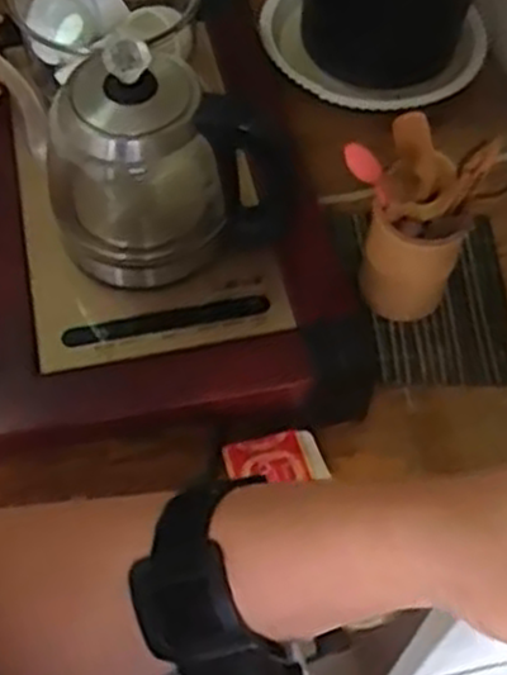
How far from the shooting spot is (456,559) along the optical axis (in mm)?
296

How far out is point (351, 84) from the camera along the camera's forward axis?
993mm

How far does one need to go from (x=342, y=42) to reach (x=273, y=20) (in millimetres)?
77

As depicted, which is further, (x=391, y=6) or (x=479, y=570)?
(x=391, y=6)

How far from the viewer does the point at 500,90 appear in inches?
38.79

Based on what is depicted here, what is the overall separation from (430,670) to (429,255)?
0.309 meters

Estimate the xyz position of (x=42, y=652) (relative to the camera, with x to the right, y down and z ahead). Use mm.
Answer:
(-76, 113, 348)

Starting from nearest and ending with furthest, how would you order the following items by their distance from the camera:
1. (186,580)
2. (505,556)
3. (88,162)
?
(505,556) < (186,580) < (88,162)

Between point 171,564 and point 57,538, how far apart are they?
0.168 ft

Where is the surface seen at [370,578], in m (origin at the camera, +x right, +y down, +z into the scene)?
(0.038, 0.078, 0.315)

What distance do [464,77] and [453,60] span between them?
1.02 inches

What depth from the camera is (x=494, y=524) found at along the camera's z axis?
0.291 metres

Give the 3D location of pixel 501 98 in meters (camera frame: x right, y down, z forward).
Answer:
(0.258, -0.250, 0.976)

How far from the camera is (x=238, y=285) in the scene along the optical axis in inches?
29.43

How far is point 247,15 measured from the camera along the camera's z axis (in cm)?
95.1

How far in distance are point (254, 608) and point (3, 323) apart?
44.3cm

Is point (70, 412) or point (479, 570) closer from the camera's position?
point (479, 570)

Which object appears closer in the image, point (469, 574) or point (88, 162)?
point (469, 574)

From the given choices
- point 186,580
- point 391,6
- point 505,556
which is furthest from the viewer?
point 391,6

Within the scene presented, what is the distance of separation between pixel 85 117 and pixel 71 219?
0.337ft

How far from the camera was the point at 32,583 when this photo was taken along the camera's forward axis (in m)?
0.353

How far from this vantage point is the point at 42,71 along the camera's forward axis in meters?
0.837

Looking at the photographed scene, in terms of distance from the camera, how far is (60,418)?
695mm
